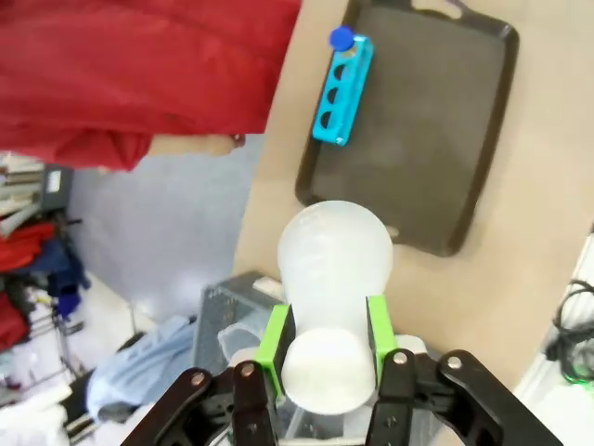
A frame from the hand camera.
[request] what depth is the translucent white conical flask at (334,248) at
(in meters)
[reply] 0.18 m.
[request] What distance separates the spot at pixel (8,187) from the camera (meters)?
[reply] 1.79 m.
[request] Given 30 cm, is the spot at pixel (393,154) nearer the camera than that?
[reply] No.
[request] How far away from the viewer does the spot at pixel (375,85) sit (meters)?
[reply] 0.50 m.
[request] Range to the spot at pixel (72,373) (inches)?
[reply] 117 in.
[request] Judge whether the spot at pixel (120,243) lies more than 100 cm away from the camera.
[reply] Yes.
